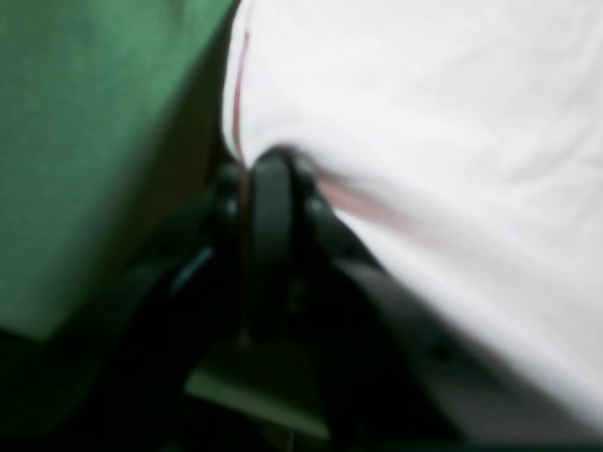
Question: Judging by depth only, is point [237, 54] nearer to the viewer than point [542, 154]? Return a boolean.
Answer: True

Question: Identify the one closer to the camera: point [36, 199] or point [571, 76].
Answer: Point [36, 199]

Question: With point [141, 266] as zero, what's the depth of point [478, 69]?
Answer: 0.205m

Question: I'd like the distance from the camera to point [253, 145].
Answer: 0.196m

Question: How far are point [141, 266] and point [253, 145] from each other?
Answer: 0.125m

